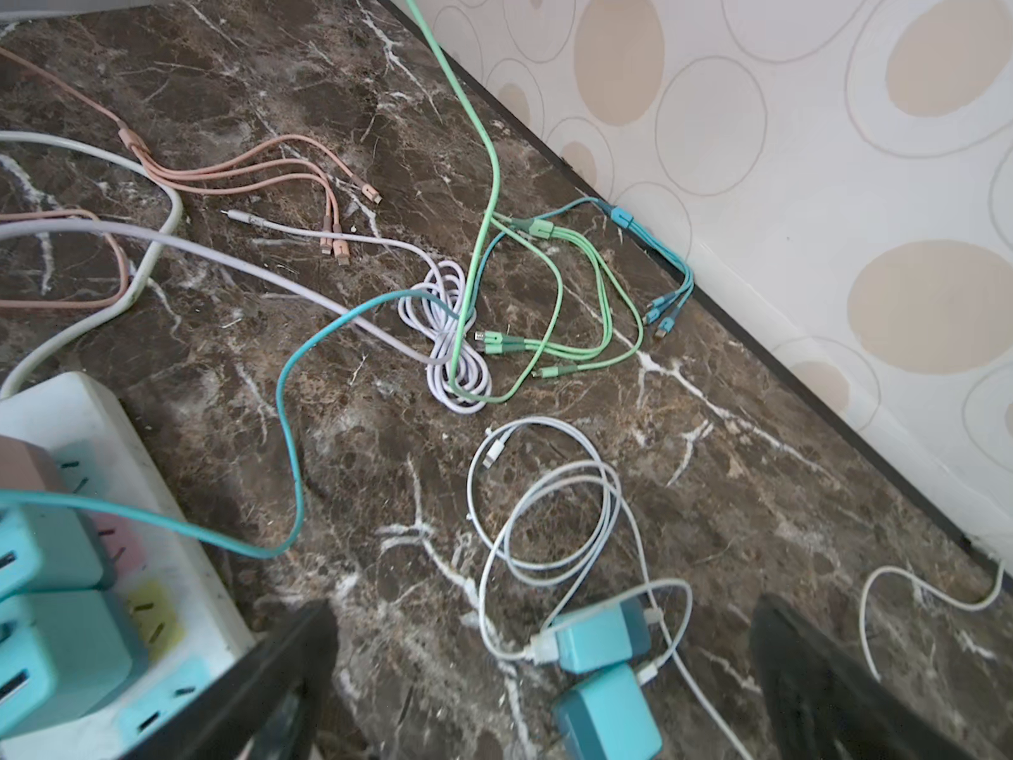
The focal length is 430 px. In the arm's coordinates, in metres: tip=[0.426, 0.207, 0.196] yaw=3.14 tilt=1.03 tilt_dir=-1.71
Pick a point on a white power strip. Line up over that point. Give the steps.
White power strip: at (64, 415)
Going straight down, the gripper lands at: (470, 639)
Error right in the image ≈ -0.226 m
Error up in the image ≈ 0.099 m
Image right, in the arm's axes = (cos(yaw), sin(yaw)) = (cos(3.14), sin(3.14)) = (-1.000, 0.002)
Image up, in the arm's axes = (-sin(yaw), cos(yaw)) = (-0.002, -1.000)
Move = error right * image right + error up * image up = -0.226 * (-1.000, 0.002) + 0.099 * (-0.002, -1.000) = (0.226, -0.099) m
New position = tip + move = (0.426, 0.207) + (0.226, -0.099) = (0.652, 0.108) m
Length of the move = sqrt(0.226^2 + (-0.099)^2) = 0.247 m
Already lined up (within 0.02 m)? 0.247 >= 0.02, so no
